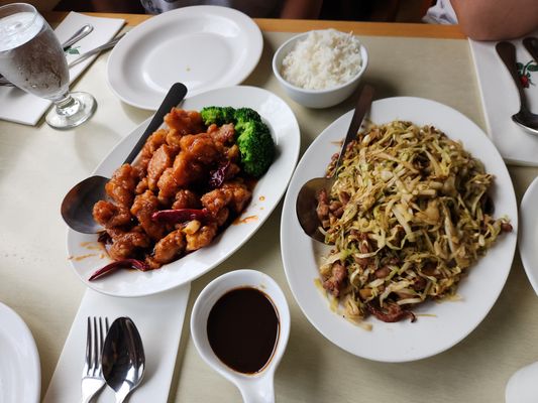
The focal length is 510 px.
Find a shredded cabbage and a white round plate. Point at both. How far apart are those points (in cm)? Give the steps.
Shredded cabbage: at (405, 220), depth ≈ 49.5 cm
White round plate: at (438, 314), depth ≈ 46.3 cm
Difference across the image ≈ 8.7 cm
Depth difference = 49.5 - 46.3 = 3.2 cm
Straight-line distance = sqrt(difference across the image^2 + depth difference^2) = sqrt(8.7^2 + 3.2^2) = 9.3 cm
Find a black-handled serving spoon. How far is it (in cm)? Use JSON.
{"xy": [97, 183], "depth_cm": 62.1}
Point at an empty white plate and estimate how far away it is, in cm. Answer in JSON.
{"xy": [184, 54], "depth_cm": 78.5}
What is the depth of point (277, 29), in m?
0.792
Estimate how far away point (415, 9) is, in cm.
106.2
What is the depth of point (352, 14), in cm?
107.6
